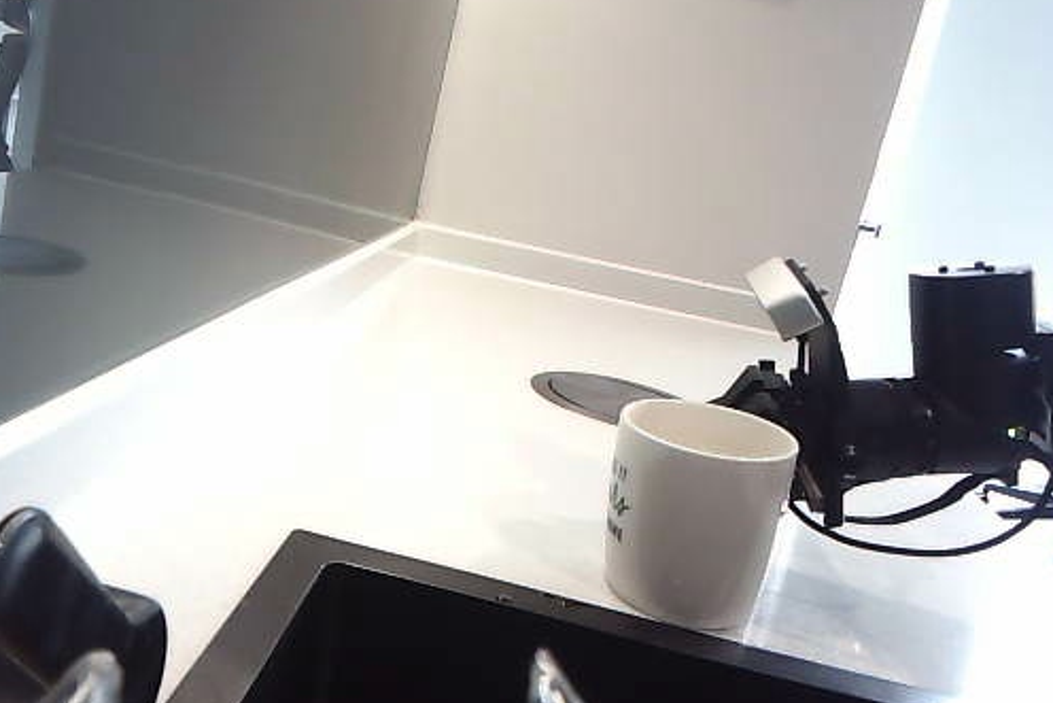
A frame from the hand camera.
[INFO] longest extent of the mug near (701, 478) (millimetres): 122
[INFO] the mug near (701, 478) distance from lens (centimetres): 46
